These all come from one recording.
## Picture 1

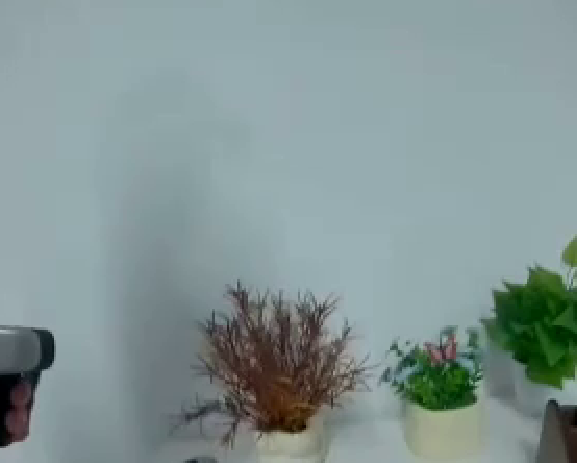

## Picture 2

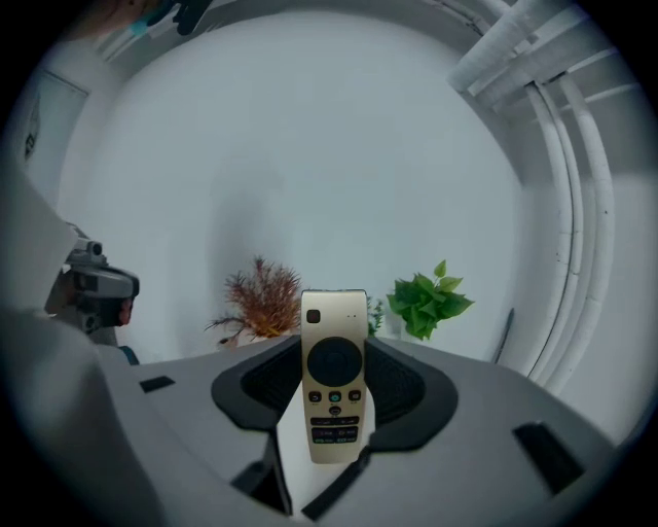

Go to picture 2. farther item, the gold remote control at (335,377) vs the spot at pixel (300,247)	The spot at pixel (300,247)
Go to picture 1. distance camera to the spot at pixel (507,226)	524mm
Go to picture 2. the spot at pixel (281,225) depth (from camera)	484mm
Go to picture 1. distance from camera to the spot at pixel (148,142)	577mm
